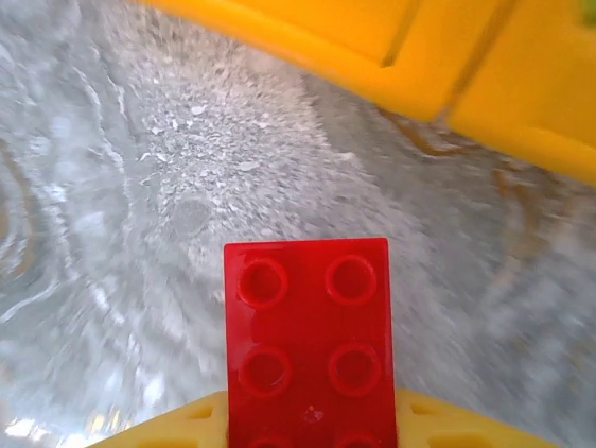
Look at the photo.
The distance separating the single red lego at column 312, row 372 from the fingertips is 2.3 centimeters.
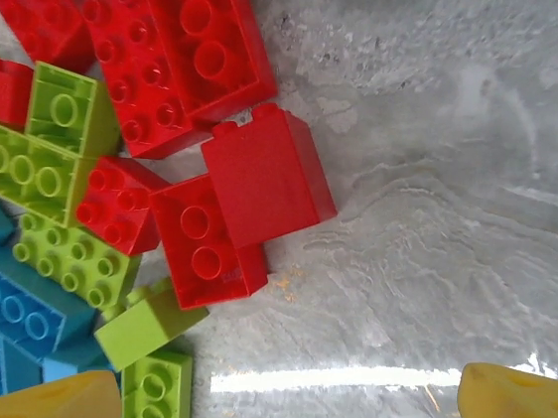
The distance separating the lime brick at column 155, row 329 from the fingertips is 7.5 centimeters.
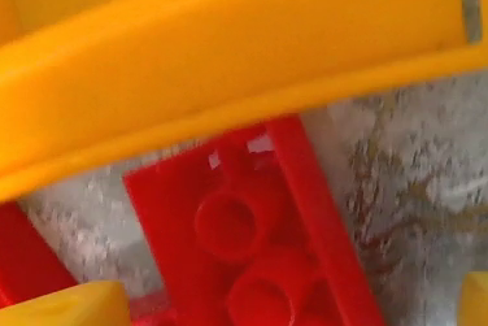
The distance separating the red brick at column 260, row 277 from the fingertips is 0.8 centimeters.
